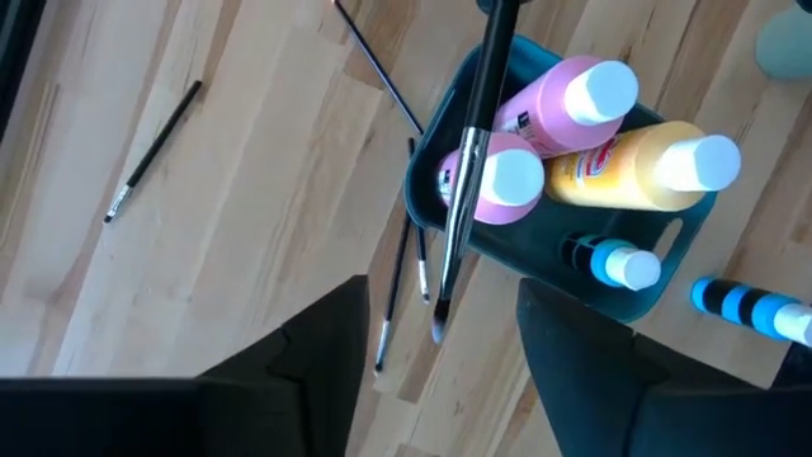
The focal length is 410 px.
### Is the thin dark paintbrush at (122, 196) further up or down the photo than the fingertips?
up

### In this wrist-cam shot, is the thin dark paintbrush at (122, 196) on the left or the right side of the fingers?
left

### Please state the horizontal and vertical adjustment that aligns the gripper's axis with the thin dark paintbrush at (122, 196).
250 mm left, then 33 mm down

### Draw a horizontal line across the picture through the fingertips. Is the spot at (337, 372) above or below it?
below

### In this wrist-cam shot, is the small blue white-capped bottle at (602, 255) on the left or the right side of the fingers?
right

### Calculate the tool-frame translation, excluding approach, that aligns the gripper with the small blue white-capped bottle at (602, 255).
128 mm right, then 61 mm down

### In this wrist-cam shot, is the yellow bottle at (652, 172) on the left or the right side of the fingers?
right

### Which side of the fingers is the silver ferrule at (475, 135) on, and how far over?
5 mm right

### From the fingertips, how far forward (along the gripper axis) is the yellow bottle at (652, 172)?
121 mm

